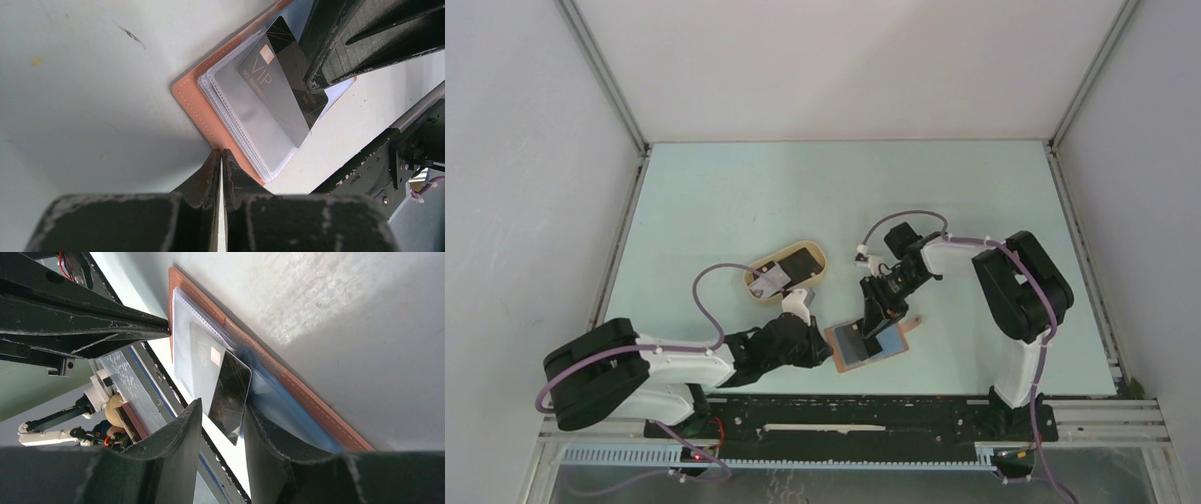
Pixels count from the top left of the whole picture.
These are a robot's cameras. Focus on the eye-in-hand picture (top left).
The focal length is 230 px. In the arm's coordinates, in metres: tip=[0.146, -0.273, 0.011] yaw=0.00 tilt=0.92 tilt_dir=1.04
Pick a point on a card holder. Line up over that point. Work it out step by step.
Card holder: at (190, 102)
Spot straight below the gripper: (217, 152)
Offset right in the image ≈ -0.021 m
Offset up in the image ≈ 0.034 m
Image right, in the arm's axes = (cos(yaw), sin(yaw)) = (cos(0.00), sin(0.00)) = (1.000, 0.000)
Image up, in the arm's axes = (-sin(yaw), cos(yaw)) = (0.000, 1.000)
Move = offset right * image right + offset up * image up = -0.021 * (1.000, 0.000) + 0.034 * (0.000, 1.000) = (-0.021, 0.034) m
Target = tip + move = (0.146, -0.273) + (-0.021, 0.034) = (0.125, -0.239) m
Length of the move = sqrt((-0.021)^2 + 0.034^2) = 0.040 m
Already lined up (within 0.02 m)? 0.040 >= 0.02, so no
